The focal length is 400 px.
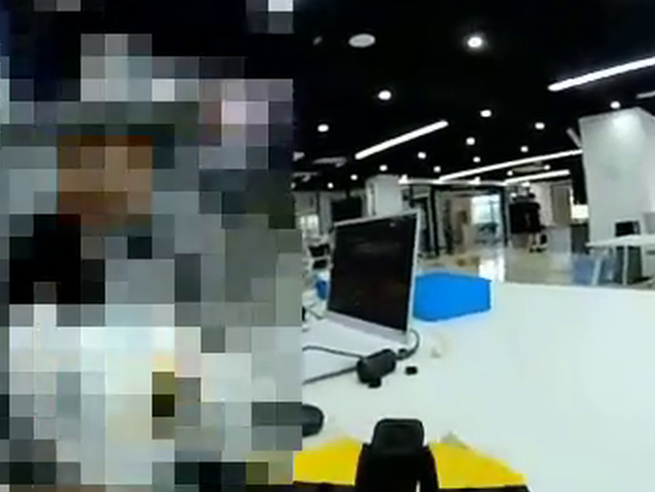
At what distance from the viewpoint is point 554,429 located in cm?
36.4

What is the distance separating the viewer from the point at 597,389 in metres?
0.436

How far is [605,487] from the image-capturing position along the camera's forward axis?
0.771 feet

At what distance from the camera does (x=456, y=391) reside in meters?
0.533

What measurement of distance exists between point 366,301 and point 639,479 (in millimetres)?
633

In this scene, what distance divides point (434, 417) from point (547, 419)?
144 millimetres

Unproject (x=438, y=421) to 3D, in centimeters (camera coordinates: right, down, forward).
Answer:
(13.1, 22.0, 44.4)

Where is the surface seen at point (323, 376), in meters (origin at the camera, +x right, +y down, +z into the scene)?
(-0.011, 0.218, 0.641)

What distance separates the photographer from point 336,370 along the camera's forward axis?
2.154ft

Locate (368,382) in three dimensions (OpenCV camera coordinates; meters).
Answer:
(0.059, 0.212, 0.589)

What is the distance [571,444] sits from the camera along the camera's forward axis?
32.3 centimetres

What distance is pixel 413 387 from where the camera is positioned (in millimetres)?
568

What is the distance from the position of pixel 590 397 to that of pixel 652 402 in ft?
0.301

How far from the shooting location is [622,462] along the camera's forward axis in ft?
0.850

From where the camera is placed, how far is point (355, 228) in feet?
2.993
